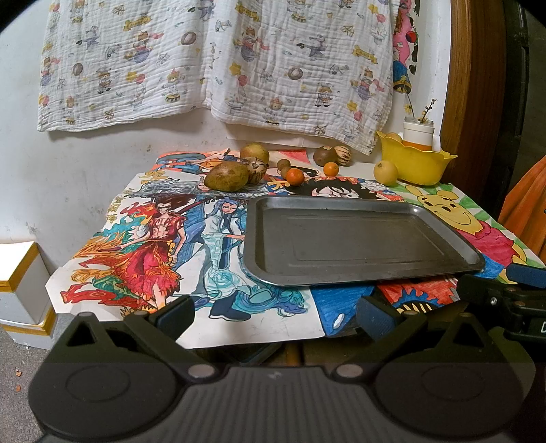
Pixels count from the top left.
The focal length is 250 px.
(1) For this image, determine the depth of the spot at pixel (172, 325). Measure in cm. A rough figure will do. Answer in JSON.
Solution: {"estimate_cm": 10}
(2) Any idea how far the spot at pixel (447, 197) is from the spot at pixel (370, 128) in cm? A rough figure will do. Answer in JSON.
Solution: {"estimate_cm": 27}
(3) Which object lies further away from the lens, the spot at pixel (343, 161) or the spot at pixel (435, 288)? Answer in JSON.
Solution: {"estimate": "spot at pixel (343, 161)"}
(4) Say how much deeper the spot at pixel (370, 128) sits than the spot at pixel (447, 197). Measure in cm. A rough figure will do. Answer in JSON.
Solution: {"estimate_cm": 9}
(5) Say whether the spot at pixel (230, 296) is located less than 8.9 cm from the camera that shot this. Answer in JSON.
Solution: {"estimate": false}
